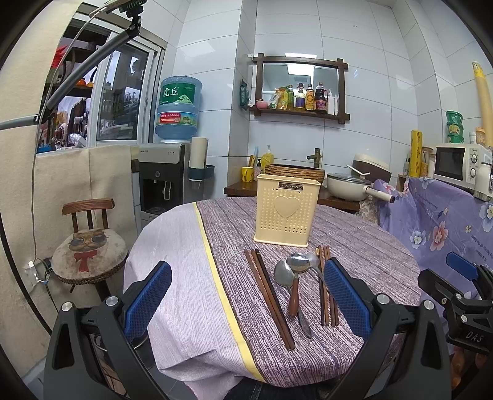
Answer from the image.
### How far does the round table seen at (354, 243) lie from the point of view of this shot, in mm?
452 millimeters

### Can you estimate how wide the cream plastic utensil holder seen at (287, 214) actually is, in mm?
129 millimeters

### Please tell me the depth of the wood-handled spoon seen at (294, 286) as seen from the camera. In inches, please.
10.6 inches

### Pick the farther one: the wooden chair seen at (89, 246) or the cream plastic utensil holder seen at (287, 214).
The wooden chair

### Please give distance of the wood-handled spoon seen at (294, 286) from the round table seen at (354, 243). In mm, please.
288 millimeters

